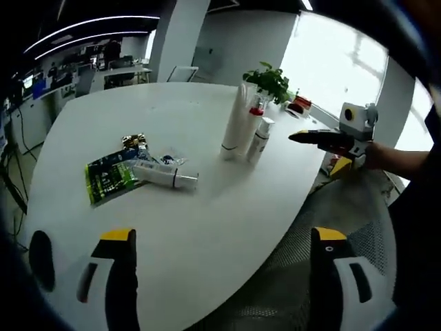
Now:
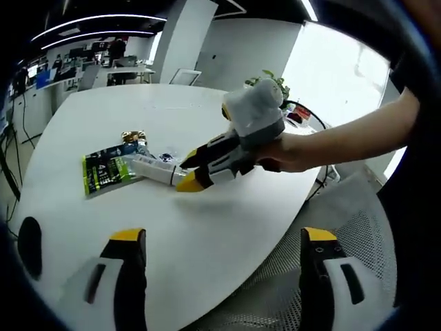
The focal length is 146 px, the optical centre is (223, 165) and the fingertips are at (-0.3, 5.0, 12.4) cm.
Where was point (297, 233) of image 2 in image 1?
[303, 224]
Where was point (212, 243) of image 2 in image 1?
[217, 242]
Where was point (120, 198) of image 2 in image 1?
[125, 205]
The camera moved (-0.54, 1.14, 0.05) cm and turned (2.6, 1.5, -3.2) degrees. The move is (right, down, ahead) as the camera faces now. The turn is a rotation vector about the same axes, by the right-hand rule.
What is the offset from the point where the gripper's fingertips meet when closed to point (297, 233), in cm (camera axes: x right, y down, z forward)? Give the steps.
Match in image 1: (303, 224)
Lens distortion: too large to triangulate
Estimated depth ~ 24.9 cm
Right of the camera ~ 15.2 cm
Down from the camera ~ 14.1 cm
From the fingertips = (right, down, depth) - fingertips = (15.2, 14.1, 24.9) - (-0.3, 5.0, 12.4) = (15.5, 9.1, 12.5) cm
Between the fingers? no
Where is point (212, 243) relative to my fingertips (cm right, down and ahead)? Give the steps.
Match in image 1: (217, 242)
Lens distortion: small
Corrected for the turn = (217, 242) rotated by (-2.6, -1.5, 3.2) degrees = (208, 250)
Parallax in y = 250 - 243 = 7 px, too small to triangulate
Estimated depth ~ 19.0 cm
Right of the camera ~ -1.6 cm
Down from the camera ~ 11.4 cm
From the fingertips = (right, down, depth) - fingertips = (-1.6, 11.4, 19.0) - (-0.3, 5.0, 12.4) = (-1.3, 6.4, 6.6) cm
Between the fingers? no
